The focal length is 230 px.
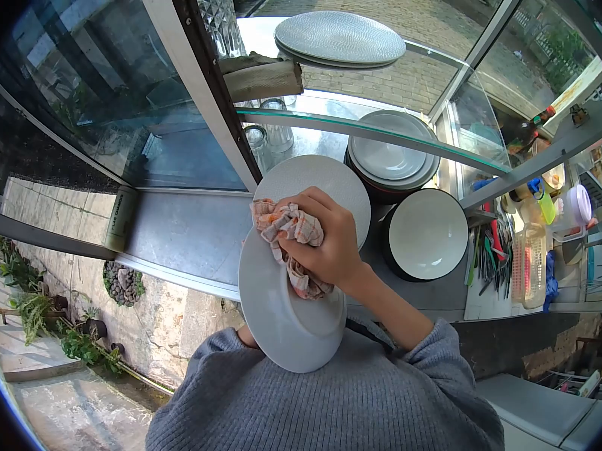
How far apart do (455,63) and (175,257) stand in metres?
0.83

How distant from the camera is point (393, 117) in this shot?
39.2 cm

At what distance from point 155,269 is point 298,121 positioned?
1.616 feet

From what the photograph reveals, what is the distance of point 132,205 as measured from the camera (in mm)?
514

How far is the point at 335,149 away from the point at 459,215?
33.2 cm

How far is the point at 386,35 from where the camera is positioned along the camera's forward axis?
0.892 ft

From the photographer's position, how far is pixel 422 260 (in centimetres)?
40.9

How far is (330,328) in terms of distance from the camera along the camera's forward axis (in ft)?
0.86

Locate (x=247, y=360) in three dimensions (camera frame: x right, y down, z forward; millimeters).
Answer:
(-70, 172, 253)

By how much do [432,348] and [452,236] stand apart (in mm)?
242

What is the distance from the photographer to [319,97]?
0.59 metres

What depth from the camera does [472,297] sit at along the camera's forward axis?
0.47 m

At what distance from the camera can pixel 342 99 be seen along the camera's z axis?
0.60 metres

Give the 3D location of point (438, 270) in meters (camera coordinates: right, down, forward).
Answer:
(0.272, 0.092, 0.398)

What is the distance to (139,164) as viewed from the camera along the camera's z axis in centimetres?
54.6

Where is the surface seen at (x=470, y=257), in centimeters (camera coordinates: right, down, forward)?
(43.8, 8.8, 48.0)

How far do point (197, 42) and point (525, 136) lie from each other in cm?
82.2

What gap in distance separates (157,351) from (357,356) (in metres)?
2.03
